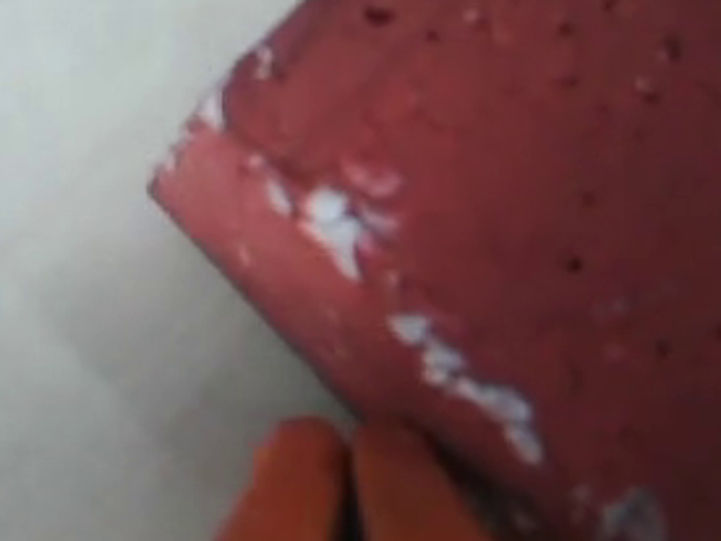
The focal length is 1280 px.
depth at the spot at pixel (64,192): 14.1 centimetres.
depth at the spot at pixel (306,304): 11.3 centimetres.
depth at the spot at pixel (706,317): 10.1 centimetres.
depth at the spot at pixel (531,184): 9.9 centimetres.
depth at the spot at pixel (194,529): 14.1 centimetres.
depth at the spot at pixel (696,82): 10.3 centimetres.
